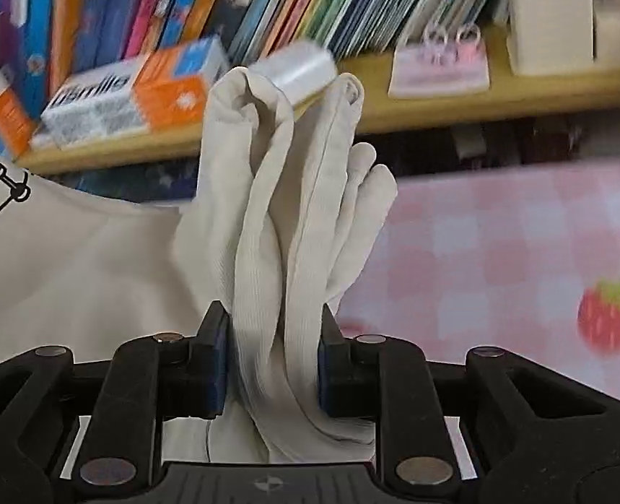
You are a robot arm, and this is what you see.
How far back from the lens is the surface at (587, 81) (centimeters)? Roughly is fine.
29
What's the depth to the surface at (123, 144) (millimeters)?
382
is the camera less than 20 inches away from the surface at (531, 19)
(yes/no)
Yes
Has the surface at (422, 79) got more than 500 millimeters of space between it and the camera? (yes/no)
No
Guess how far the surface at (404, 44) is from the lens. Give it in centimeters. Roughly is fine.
35
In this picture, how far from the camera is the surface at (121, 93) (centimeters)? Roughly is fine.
36
